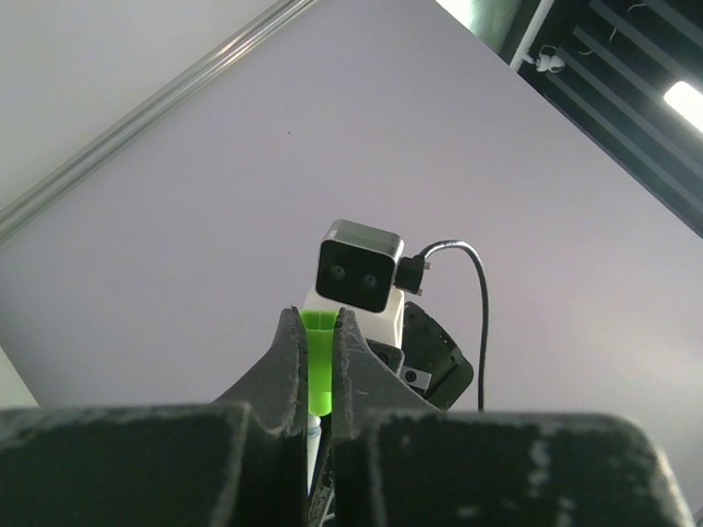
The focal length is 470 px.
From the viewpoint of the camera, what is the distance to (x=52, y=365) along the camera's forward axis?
70.6cm

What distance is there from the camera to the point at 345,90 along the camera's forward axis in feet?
2.711

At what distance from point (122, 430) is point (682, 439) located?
2.847 feet

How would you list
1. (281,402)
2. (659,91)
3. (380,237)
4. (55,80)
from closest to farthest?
(281,402) < (380,237) < (55,80) < (659,91)

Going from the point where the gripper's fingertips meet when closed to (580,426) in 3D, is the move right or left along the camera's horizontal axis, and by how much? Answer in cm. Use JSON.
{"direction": "right", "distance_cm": 2.5}

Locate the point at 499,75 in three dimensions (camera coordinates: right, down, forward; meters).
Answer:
(0.257, -0.330, 0.837)

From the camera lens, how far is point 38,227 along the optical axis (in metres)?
0.757

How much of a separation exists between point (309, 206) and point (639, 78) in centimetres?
194.4

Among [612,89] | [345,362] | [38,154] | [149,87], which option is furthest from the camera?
[612,89]

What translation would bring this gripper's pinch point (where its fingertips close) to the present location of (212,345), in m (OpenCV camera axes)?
(-0.208, 0.109, 0.573)

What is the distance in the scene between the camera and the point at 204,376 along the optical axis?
2.331 ft

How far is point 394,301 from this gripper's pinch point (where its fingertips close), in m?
0.117

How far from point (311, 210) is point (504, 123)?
0.362 metres

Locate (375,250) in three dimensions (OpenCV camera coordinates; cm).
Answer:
(1.2, -0.6, 24.4)

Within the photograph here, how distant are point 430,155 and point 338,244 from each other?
0.597 metres

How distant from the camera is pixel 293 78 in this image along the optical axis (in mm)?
830

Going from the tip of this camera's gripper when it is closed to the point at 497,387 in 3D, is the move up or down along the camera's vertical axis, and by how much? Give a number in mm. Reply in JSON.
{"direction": "down", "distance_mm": 167}

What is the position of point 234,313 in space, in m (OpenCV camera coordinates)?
(-0.185, 0.079, 0.734)

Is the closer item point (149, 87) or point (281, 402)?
point (281, 402)

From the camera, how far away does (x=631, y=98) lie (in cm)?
217.0

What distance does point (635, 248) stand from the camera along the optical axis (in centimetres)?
76.7

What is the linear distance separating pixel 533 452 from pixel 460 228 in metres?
0.759

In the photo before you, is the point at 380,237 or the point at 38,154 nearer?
the point at 380,237

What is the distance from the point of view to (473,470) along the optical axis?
3.2 centimetres

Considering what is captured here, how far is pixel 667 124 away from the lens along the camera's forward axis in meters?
2.117

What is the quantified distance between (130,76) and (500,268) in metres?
0.661

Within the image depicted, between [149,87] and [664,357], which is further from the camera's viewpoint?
[149,87]
